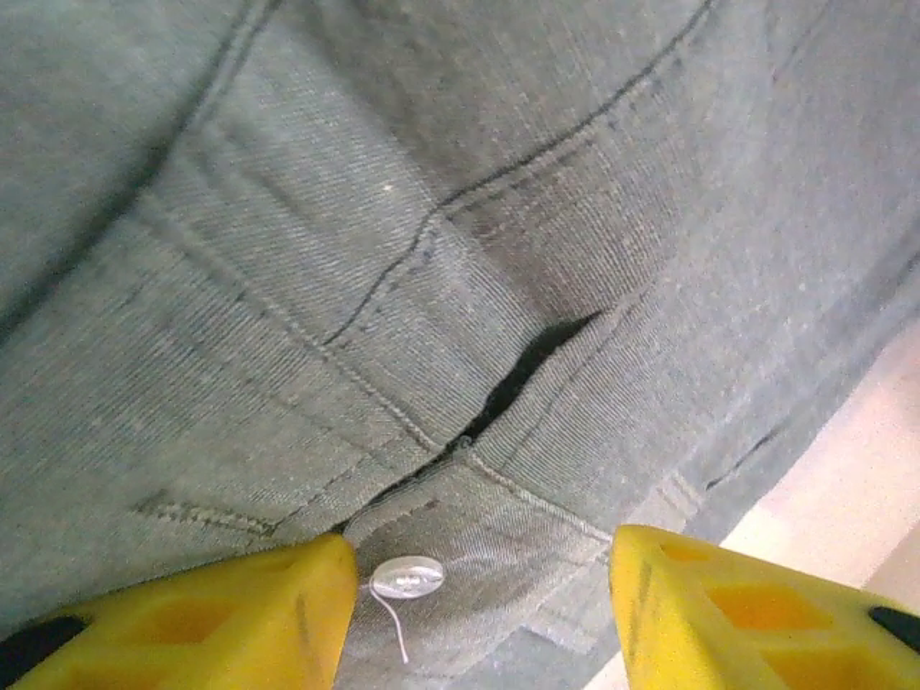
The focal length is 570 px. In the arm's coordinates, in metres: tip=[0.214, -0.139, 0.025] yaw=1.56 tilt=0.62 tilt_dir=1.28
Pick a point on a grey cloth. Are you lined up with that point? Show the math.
Grey cloth: pixel (298, 223)
Going straight down, the gripper lands at: (464, 547)
Offset right in the picture ≈ -0.016 m
Offset up in the picture ≈ 0.060 m
Picture right, in the arm's axes = (cos(yaw), sin(yaw)) = (cos(1.56), sin(1.56)) = (0.011, 1.000)
Picture up, in the arm's axes = (-sin(yaw), cos(yaw)) = (-1.000, 0.011)
Move = offset right × picture right + offset up × picture up = -0.016 × (0.011, 1.000) + 0.060 × (-1.000, 0.011) = (-0.060, -0.015) m
Target = tip + move = (0.214, -0.139) + (-0.060, -0.015) = (0.154, -0.154) m
Length of the move = √((-0.060)² + (-0.015)²) = 0.062 m
Lined up (within 0.02 m)? 0.062 ≥ 0.02, so no
